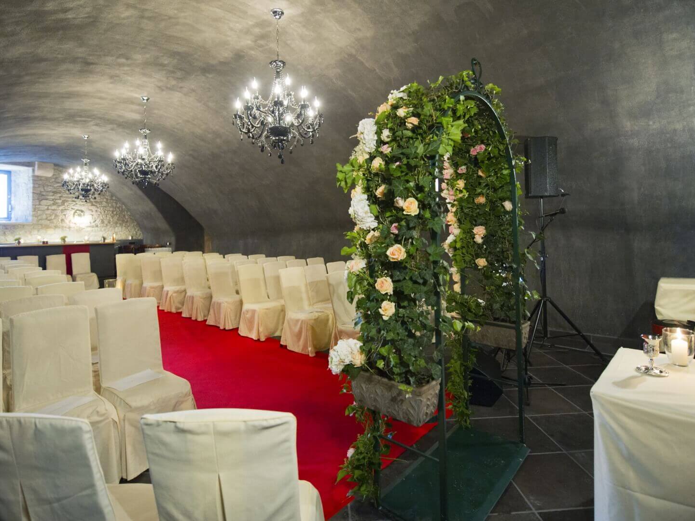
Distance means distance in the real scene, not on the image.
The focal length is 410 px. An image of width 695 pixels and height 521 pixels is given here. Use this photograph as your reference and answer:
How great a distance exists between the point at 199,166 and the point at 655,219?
10.5m

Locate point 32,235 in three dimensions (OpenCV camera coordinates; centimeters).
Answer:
(-1191, -94, 1534)

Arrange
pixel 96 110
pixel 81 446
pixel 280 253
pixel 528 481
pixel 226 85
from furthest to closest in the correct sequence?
pixel 280 253 > pixel 96 110 > pixel 226 85 > pixel 528 481 > pixel 81 446

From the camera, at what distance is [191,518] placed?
4.06ft

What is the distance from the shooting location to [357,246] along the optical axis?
2.10 meters

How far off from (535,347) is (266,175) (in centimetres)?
749

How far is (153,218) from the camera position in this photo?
1617 centimetres

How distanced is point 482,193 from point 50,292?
4.22m

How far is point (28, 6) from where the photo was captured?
4602 mm

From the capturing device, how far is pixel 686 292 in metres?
4.15

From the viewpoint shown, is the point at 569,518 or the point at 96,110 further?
the point at 96,110

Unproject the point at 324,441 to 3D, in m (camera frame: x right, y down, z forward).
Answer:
(-0.17, 1.29, 2.93)

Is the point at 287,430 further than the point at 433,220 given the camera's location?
No

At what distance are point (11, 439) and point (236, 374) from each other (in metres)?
3.13

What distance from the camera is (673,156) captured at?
460 centimetres

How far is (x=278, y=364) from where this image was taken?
181 inches

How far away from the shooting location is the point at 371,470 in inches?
86.0

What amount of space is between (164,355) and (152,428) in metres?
4.21

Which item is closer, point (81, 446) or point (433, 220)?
point (81, 446)

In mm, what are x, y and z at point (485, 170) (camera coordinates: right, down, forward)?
(1081, -706, 3259)

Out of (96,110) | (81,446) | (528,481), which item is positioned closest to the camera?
(81,446)

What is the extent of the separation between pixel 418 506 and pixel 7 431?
1.89 meters

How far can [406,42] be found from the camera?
5.47 metres
